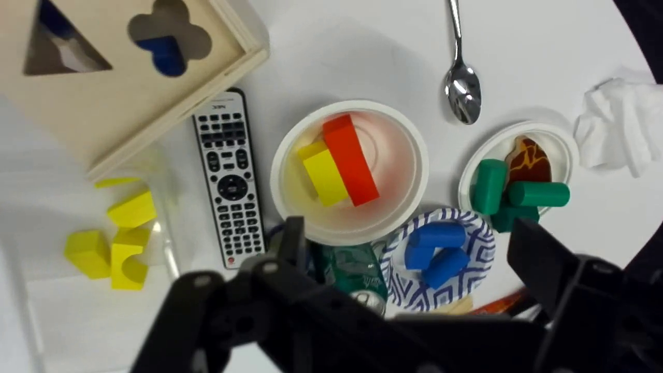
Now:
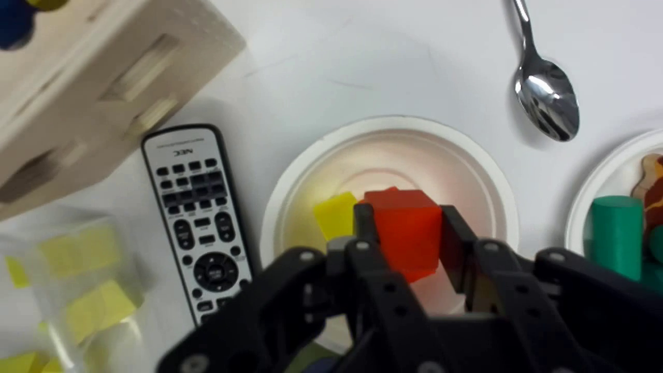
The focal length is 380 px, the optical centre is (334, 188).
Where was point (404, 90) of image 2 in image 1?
[373, 77]
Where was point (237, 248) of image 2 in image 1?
[248, 174]
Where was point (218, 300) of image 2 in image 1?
[232, 206]
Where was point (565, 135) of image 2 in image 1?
[468, 122]
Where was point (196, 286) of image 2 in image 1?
[218, 195]
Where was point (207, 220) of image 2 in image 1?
[230, 154]
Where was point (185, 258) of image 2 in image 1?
[212, 177]
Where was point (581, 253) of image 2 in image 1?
[467, 193]
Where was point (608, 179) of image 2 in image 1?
[492, 149]
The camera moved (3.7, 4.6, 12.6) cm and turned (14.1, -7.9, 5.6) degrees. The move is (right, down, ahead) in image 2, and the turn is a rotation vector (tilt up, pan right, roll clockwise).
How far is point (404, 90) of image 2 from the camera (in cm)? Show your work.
Match in image 1: (373, 77)
Lens distortion: small
Without the rotation = (373, 77) rotated by (-14.1, 7.9, -5.6) degrees = (418, 166)
Parallax in y = 166 - 90 = 76 px
Pixels from centre = 166 - 188 = -22 px
Depth = (focal length * move down - pixels from centre * move ahead) / parallax = (380 * 4.6 - (-22) * 12.6) / 76 = (1748 - (-277.2)) / 76 = 2025.2 / 76 = 26.6 cm
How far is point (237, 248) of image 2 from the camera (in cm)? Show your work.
Match in image 1: (248, 174)
Lens distortion: small
Without the rotation = (248, 174) rotated by (-14.1, 7.9, -5.6) degrees = (304, 274)
Parallax in x = 304 - 237 = 67 px
Pixels from centre = 304 - 334 = -30 px
Depth = (focal length * move right - pixels from centre * move ahead) / parallax = (380 * 3.7 - (-30) * 12.6) / 67 = (1406 - (-378)) / 67 = 1784 / 67 = 26.6 cm
